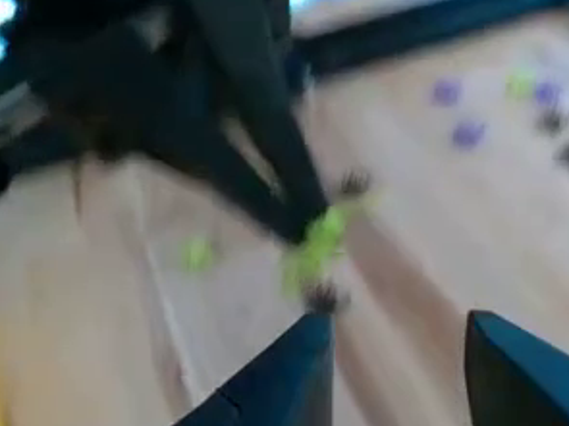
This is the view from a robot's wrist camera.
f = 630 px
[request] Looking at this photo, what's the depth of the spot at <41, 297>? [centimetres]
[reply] 46.8 centimetres
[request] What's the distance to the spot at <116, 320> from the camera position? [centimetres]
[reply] 43.9 centimetres
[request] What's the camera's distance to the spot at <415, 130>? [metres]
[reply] 0.549 metres
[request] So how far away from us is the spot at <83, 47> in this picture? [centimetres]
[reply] 15.7 centimetres
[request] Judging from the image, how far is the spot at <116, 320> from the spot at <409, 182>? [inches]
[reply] 9.6 inches
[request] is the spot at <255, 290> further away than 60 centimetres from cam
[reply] no
